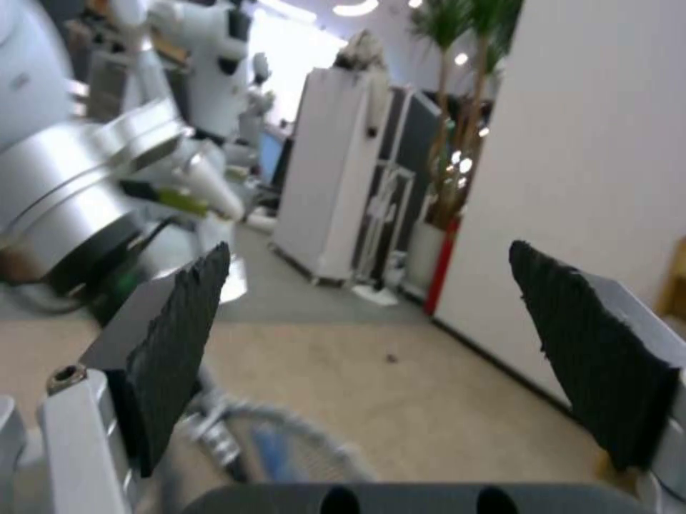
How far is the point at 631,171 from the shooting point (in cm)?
170.1

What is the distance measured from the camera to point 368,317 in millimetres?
2044

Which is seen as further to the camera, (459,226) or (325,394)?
(459,226)

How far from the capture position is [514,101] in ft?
6.83

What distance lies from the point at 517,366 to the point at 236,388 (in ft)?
5.41

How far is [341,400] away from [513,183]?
4.983 feet

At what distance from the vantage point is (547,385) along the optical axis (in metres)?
1.89

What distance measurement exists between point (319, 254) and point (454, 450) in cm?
117.3

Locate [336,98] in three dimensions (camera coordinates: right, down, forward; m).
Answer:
(-0.049, -0.712, 2.082)

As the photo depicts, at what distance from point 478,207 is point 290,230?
1200mm

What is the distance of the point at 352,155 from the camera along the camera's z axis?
2.03 m

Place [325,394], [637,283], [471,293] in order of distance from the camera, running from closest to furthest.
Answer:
[325,394], [637,283], [471,293]

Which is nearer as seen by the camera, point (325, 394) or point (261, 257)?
point (325, 394)

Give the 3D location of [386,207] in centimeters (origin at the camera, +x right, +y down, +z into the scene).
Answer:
(30.1, -26.6, 247.4)

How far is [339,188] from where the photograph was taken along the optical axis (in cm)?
202.7

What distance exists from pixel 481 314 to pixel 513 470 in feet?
3.39

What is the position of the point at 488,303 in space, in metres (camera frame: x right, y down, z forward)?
(0.878, 0.213, 2.122)

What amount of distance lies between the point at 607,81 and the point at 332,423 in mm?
1890

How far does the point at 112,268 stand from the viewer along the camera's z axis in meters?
0.25

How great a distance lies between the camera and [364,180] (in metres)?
2.15

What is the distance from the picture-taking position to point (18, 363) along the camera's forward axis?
779 mm

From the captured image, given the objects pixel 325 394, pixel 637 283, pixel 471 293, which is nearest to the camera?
pixel 325 394

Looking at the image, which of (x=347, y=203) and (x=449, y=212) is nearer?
(x=347, y=203)
